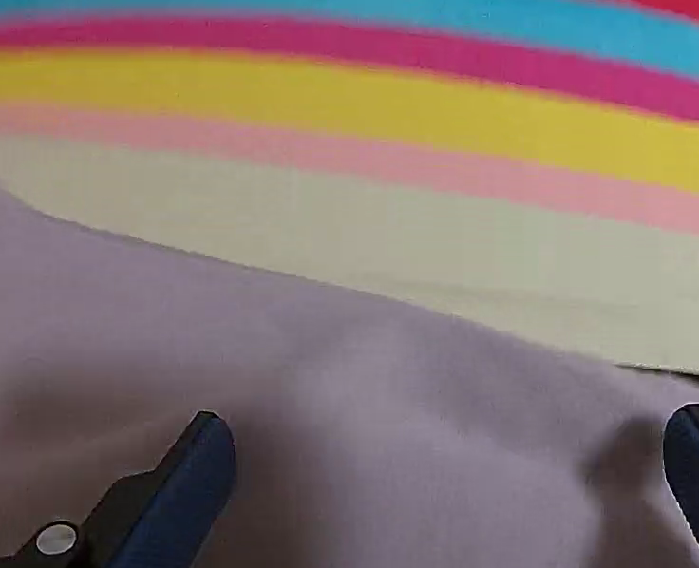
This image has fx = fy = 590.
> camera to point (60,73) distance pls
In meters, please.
It's 0.281 meters away.
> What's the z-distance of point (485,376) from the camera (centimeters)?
That's 14.0 centimeters.
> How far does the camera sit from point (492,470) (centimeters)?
Depth: 12.7 centimeters.
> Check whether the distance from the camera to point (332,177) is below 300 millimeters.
yep
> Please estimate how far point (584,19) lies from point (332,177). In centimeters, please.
About 17.8 centimeters, straight-line.
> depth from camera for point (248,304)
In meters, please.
0.169 meters.
